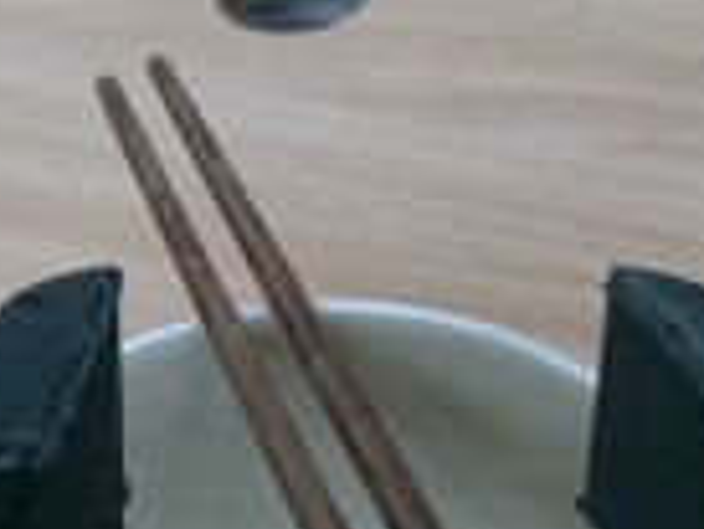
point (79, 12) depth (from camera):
35 centimetres
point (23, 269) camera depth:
28 centimetres
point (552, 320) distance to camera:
26 centimetres
